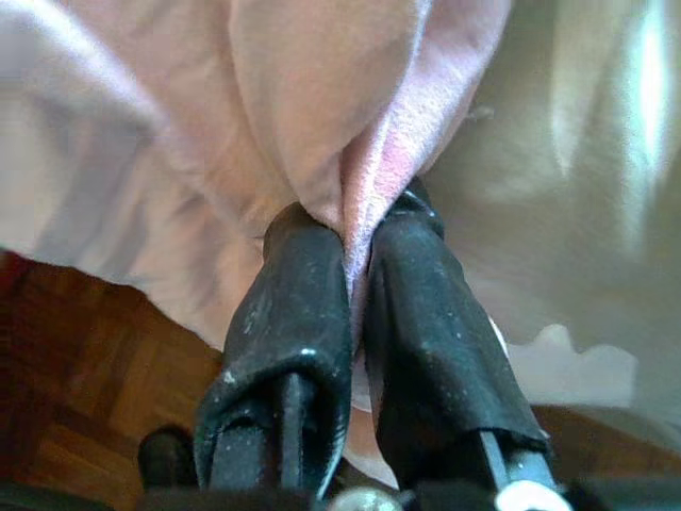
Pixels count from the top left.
Depth estimate for the spot at (460, 293), please. (Unit: centimetres) Format: JSON -> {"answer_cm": 6.1}
Distance of the spot at (365, 207) relative to the spot at (368, 241) (centimetres)? Format: JSON -> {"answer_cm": 0.6}
Camera distance of the spot at (347, 247) (centimetres)? Format: JSON -> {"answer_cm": 7.0}
Estimate depth: the spot at (330, 118). (Unit: centimetres) Format: JSON -> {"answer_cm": 6.7}
From the camera, how far is the spot at (365, 207) (centimetres)? Format: JSON -> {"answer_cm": 6.8}
Guess how far the spot at (368, 241) is from the lens. (Unit: centimetres) Format: JSON -> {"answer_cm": 6.9}
Estimate how far the spot at (330, 118) lies from the spot at (197, 84) in the physical scene. (Unit: centimetres) Format: JSON -> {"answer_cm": 3.2}
From where this photo was taken, how far away is the spot at (384, 454) (centimetres)? Format: JSON -> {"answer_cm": 6.9}
